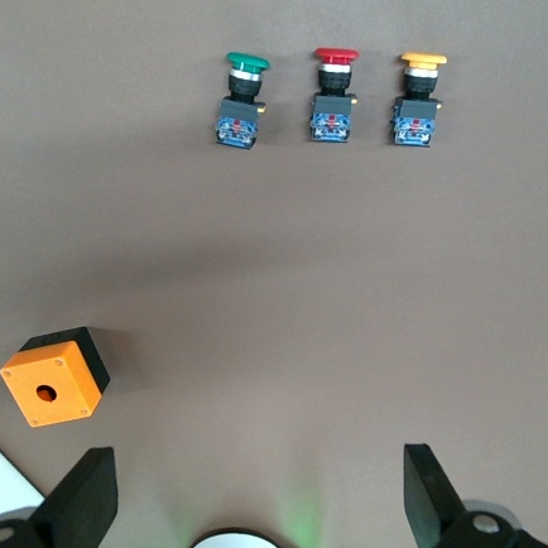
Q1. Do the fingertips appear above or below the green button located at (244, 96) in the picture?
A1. below

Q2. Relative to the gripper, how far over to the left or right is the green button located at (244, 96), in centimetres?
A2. left: 2.8cm

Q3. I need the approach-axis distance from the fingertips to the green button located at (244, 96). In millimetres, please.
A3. 287mm

